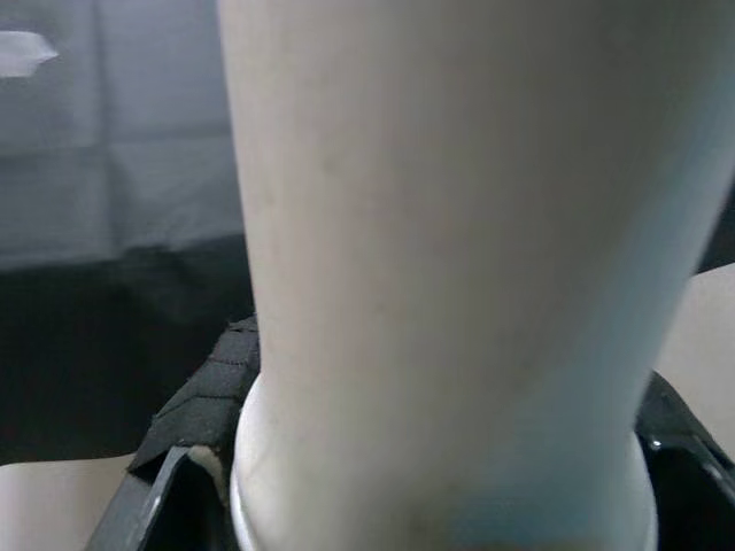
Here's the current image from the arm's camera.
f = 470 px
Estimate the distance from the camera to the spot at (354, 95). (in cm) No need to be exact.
4

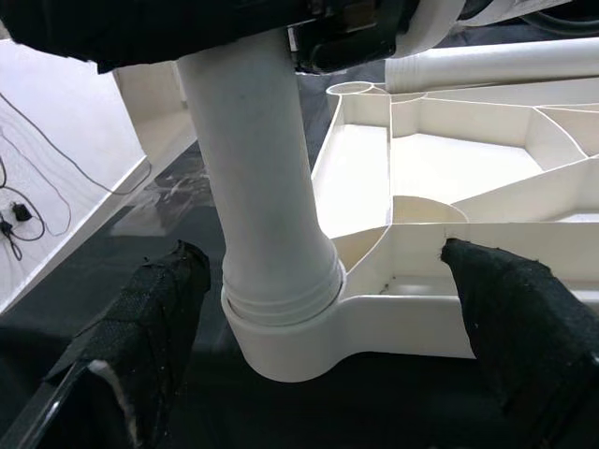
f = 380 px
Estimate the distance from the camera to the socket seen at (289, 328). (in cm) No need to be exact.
16

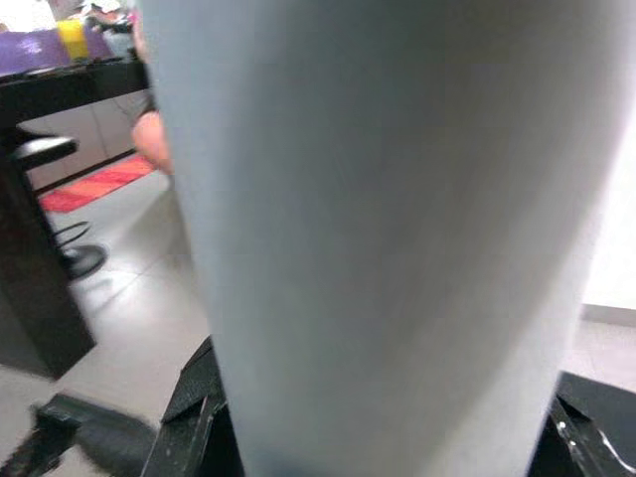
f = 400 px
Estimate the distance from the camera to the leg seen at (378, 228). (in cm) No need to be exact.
4

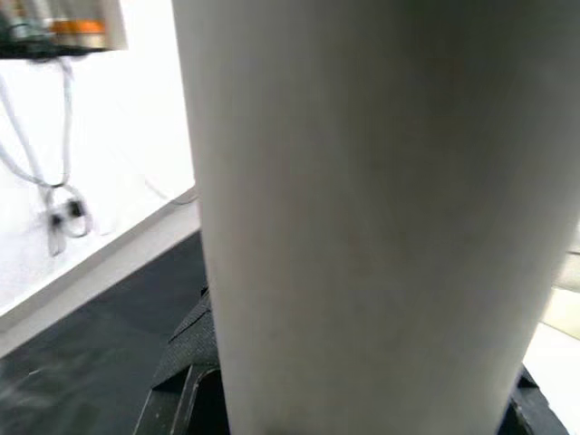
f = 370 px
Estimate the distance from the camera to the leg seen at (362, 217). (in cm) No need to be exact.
4

